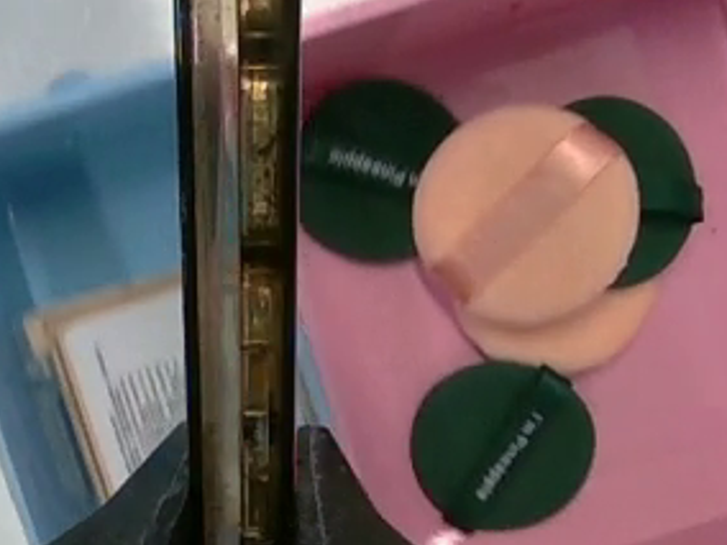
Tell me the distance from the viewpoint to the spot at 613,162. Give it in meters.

The depth is 0.265 meters.

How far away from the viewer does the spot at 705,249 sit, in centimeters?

It's 30.3 centimeters away.

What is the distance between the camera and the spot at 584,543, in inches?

11.9 inches.

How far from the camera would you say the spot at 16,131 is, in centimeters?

22.1 centimeters, roughly.

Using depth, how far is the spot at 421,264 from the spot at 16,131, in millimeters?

It comes to 123 millimeters.

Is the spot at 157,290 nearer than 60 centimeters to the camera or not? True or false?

True

